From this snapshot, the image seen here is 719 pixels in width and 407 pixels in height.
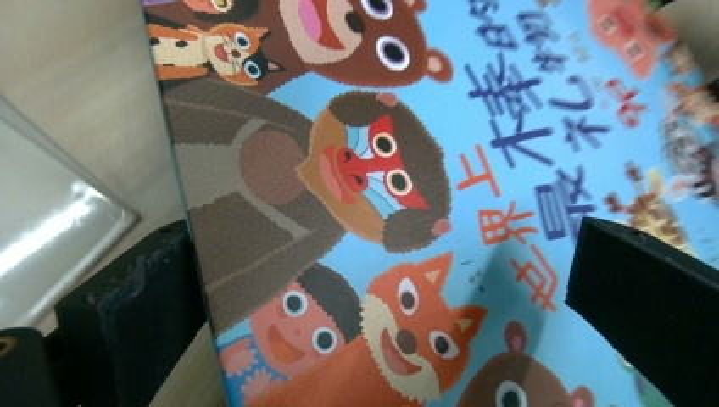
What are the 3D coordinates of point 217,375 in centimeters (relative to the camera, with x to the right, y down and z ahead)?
(-4.6, 5.6, 11.8)

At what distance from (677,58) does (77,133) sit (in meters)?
0.28

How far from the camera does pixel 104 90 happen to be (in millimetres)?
134

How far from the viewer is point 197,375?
117mm

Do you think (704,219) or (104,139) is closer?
(104,139)

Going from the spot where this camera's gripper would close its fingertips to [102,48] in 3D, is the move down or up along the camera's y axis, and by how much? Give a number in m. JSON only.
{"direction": "up", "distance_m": 0.066}

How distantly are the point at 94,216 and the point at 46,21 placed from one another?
0.08m

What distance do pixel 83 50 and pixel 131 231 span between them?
0.239 ft

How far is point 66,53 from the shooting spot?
13.4 centimetres

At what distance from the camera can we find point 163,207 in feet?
0.42

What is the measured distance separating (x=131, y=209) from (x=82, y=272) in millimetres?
24

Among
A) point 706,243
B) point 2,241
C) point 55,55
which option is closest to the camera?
point 2,241

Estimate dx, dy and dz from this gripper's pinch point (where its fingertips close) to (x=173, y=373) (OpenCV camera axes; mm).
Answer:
(-68, 46, 2)

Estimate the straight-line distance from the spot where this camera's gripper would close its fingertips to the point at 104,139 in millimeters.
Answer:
105

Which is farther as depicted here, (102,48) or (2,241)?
(102,48)

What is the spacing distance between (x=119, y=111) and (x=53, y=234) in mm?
48

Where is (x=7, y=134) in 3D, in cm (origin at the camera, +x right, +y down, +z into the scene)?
(-11.4, -2.2, 11.9)

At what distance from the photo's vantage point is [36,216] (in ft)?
0.38

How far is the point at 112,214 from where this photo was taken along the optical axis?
0.12m

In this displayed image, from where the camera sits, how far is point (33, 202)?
0.12m

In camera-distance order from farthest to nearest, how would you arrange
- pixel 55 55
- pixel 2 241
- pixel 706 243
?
pixel 706 243 > pixel 55 55 > pixel 2 241

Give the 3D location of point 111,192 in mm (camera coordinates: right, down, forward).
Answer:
(-84, -4, 124)

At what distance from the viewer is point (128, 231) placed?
12.3cm

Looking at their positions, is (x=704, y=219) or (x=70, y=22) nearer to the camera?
(x=70, y=22)

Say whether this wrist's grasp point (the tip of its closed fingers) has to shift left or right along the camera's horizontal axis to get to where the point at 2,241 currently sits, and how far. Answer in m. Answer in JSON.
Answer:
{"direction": "left", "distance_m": 0.117}

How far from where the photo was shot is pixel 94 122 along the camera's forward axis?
130 millimetres

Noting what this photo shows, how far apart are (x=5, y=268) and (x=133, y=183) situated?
0.136 feet
